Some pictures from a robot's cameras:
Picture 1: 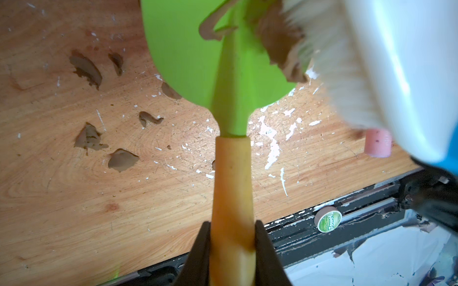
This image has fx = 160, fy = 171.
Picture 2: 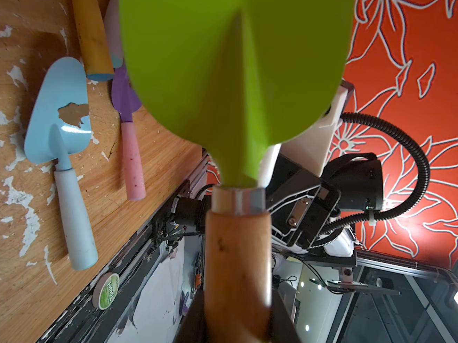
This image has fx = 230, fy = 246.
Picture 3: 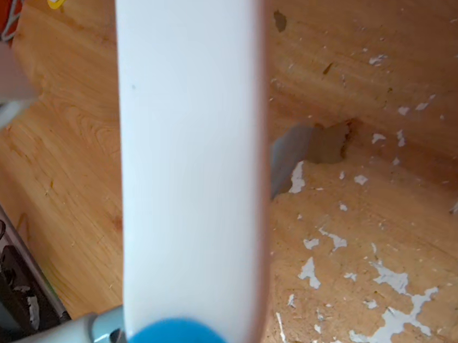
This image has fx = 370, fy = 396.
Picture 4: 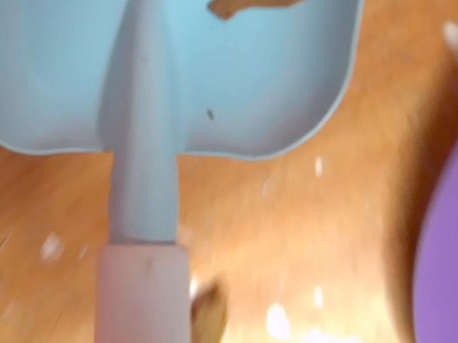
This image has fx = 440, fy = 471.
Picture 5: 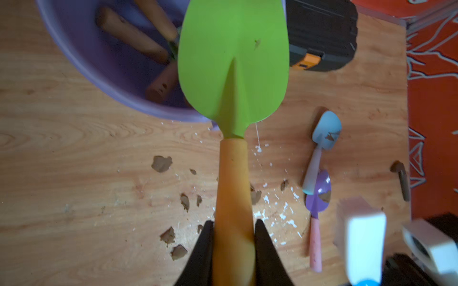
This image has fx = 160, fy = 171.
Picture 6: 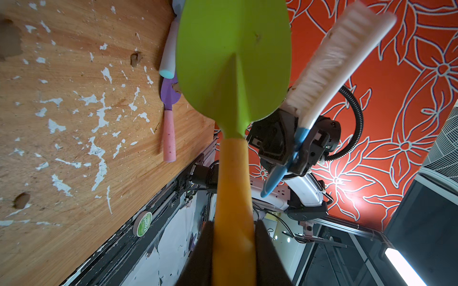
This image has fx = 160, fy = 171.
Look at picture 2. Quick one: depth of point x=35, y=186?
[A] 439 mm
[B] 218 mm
[B]
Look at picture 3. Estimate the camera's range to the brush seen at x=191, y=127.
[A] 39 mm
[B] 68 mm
[B]
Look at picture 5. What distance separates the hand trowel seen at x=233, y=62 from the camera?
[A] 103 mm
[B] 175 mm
[A]
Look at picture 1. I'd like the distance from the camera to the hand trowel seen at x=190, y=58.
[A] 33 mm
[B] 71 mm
[B]
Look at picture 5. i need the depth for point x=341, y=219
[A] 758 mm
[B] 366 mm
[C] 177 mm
[C]
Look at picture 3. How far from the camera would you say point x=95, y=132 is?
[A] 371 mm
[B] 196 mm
[A]
